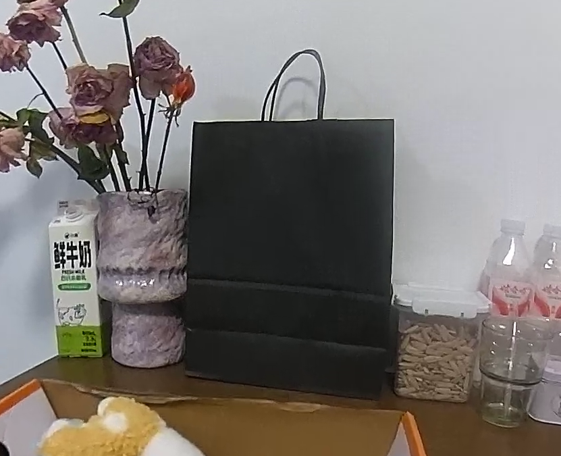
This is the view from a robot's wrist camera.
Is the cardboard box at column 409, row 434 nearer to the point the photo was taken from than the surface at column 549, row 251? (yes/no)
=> Yes.
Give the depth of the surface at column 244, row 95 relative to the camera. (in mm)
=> Maybe 713 millimeters.
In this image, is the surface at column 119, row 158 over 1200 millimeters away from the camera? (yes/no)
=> No.
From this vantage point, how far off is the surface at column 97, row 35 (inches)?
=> Estimated at 30.1 inches.
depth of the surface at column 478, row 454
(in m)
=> Roughly 0.437 meters from the viewpoint.
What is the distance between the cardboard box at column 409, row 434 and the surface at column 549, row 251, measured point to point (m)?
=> Estimated: 0.401 meters.
